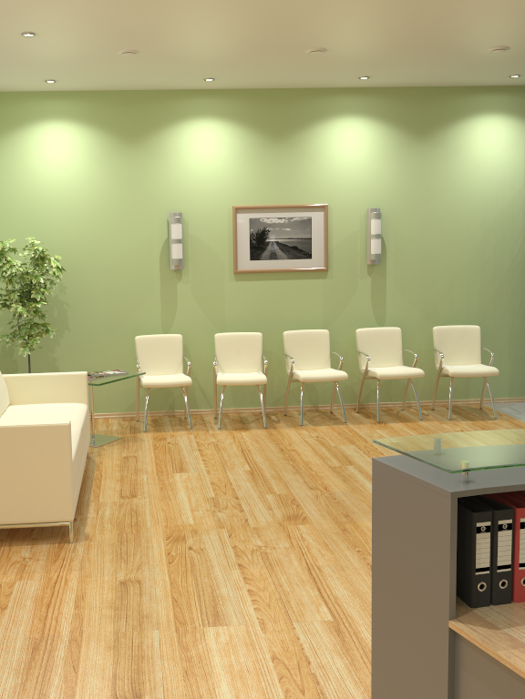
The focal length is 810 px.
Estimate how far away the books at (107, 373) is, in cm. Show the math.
Edges: (87, 375), (126, 372)
Actual size ≈ 36.6 cm
Size in pixels = sqrt((126 - 87)^2 + (375 - 372)^2) = 39 px
Depth = focal length * actual size / size in pixels = 810 * 36.6 / 39 = 760.2 cm
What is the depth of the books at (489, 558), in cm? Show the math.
Edges: (479, 496), (476, 607)
Actual size ≈ 33.4 cm
Size in pixels = sqrt((479 - 476)^2 + (607 - 496)^2) = 111 px
Depth = focal length * actual size / size in pixels = 810 * 33.4 / 111 = 243.7 cm
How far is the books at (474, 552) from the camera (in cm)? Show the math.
Edges: (475, 497), (473, 608)
Actual size ≈ 32.9 cm
Size in pixels = sqrt((475 - 473)^2 + (608 - 497)^2) = 111 px
Depth = focal length * actual size / size in pixels = 810 * 32.9 / 111 = 240.1 cm
